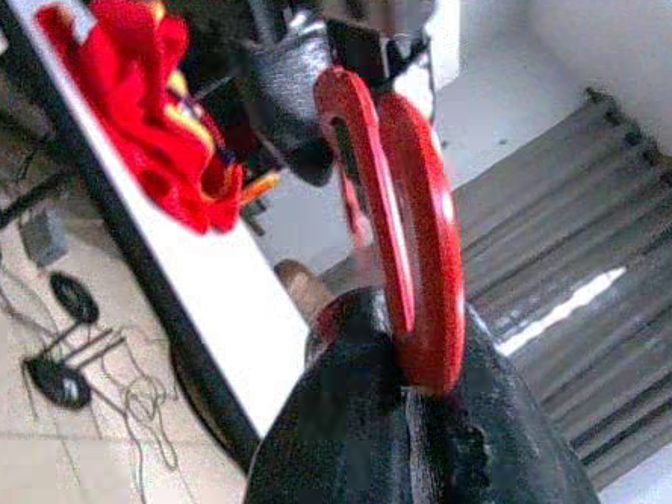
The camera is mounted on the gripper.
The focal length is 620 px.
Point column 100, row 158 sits 23.0 in from the camera.
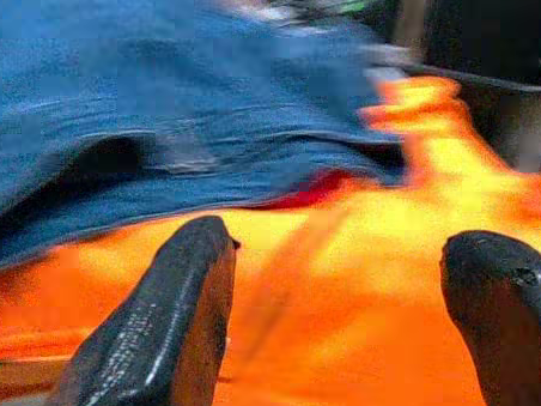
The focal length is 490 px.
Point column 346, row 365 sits 9.6 in from the camera.
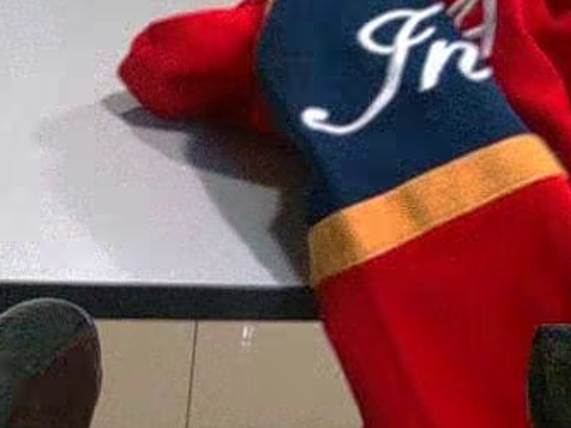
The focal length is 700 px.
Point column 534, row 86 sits 10.6 in from the camera.
